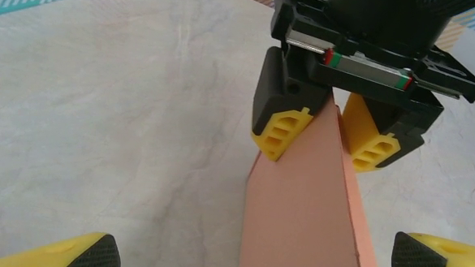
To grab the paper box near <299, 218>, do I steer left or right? right
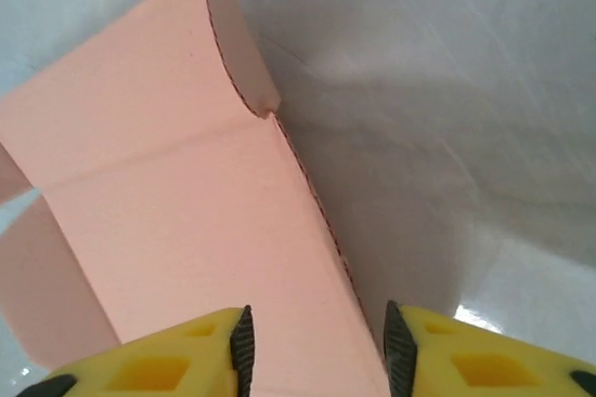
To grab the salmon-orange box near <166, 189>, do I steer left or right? left
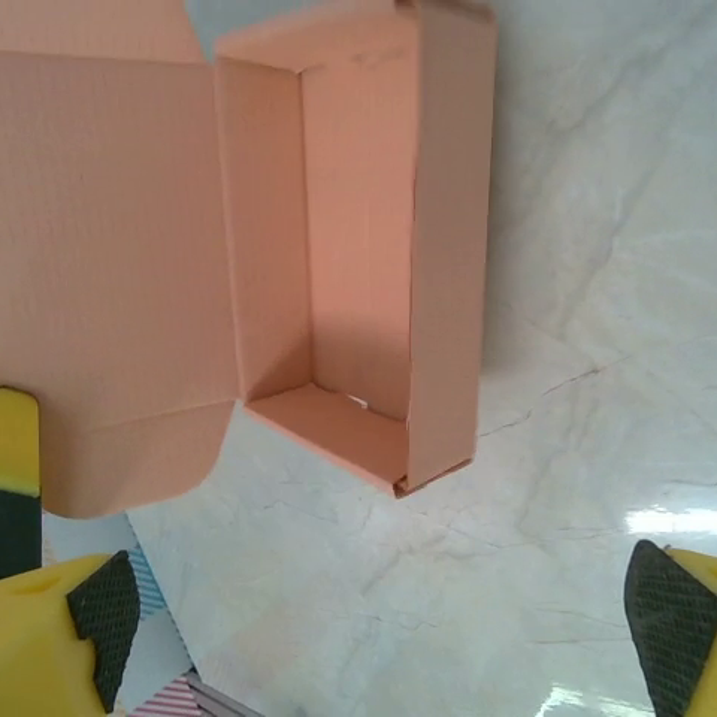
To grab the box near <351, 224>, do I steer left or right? left
